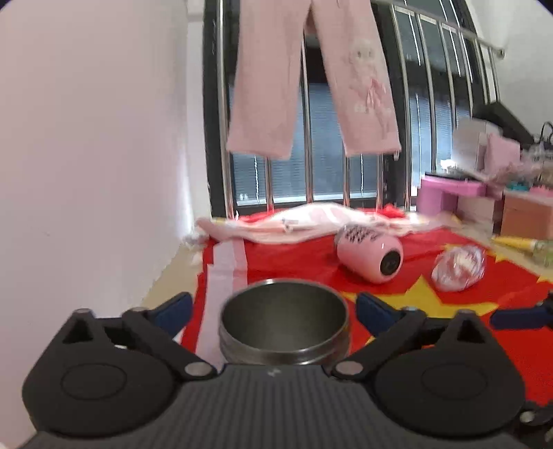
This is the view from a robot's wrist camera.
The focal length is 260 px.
Query: What's the camera's distance to pixel column 124, row 135 (centimetres)?
Result: 34.0 centimetres.
Query: What's the camera's distance to pixel column 264, row 28 (centimetres)?
Result: 58.2 centimetres.
Query: What's the camera's distance to pixel column 433, row 274 (centimetres)?
Result: 34.7 centimetres.
